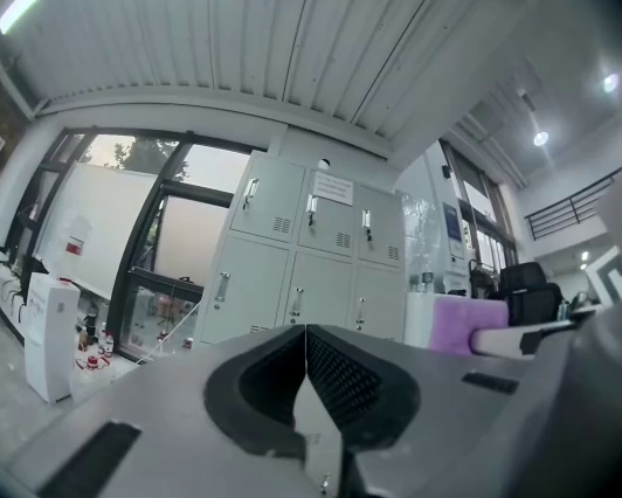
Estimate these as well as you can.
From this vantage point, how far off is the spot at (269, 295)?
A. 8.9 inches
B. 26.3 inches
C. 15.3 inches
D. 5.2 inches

B

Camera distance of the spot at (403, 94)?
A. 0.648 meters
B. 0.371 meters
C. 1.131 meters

C

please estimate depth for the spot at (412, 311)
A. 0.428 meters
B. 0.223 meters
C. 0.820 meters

C

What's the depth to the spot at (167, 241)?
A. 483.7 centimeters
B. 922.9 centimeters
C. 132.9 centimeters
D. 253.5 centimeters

C

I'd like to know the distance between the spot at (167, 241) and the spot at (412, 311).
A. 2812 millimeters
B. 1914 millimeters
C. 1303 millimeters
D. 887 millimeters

B

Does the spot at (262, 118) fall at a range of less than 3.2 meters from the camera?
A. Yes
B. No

A

